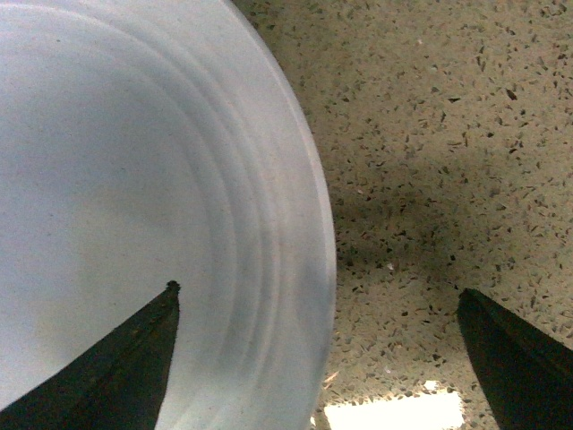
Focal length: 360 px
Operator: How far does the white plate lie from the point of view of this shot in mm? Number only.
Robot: 116
